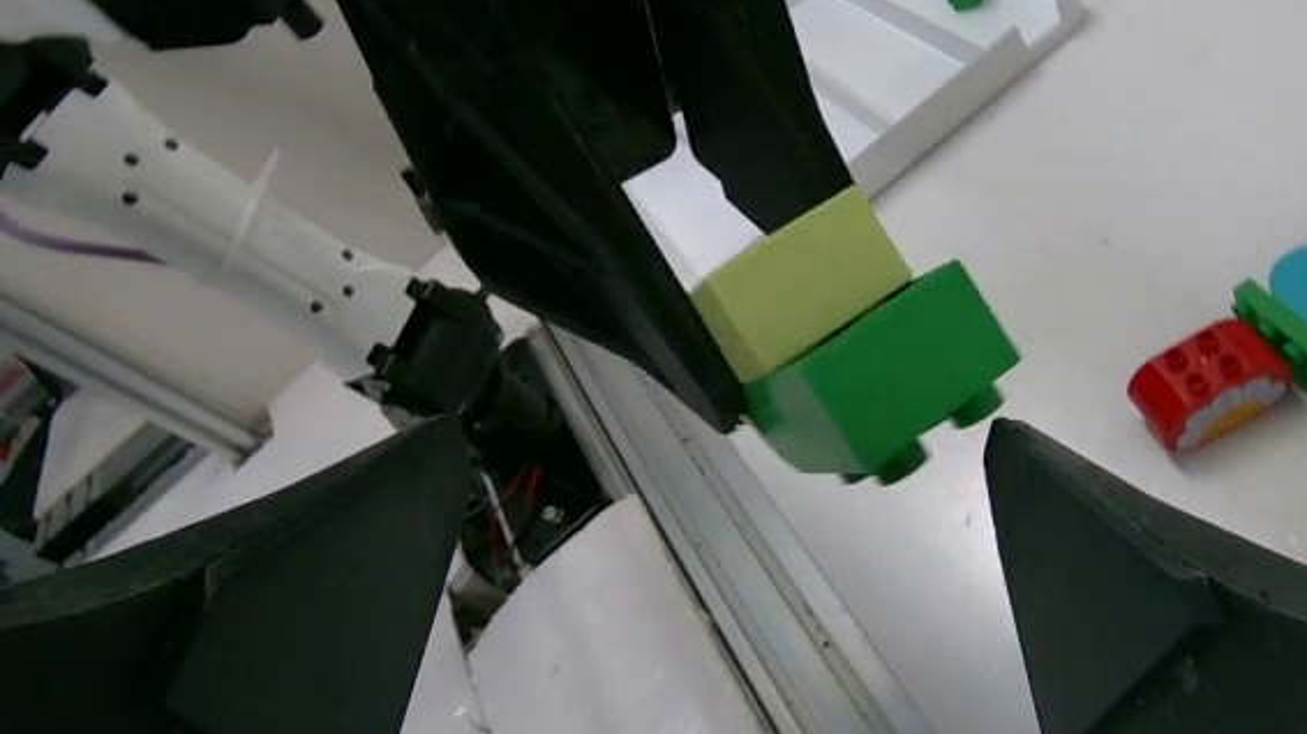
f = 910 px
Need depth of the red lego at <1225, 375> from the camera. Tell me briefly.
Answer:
39.0 cm or so.
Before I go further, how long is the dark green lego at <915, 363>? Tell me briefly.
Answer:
Approximately 4.3 cm.
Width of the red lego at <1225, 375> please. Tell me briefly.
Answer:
6.1 cm wide.
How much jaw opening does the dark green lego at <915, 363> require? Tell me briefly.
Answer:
Probably around 2.2 cm.
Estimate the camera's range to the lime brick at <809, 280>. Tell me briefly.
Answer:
About 15.1 cm from the camera.
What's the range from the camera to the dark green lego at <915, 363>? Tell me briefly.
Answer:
Its depth is about 13.6 cm.
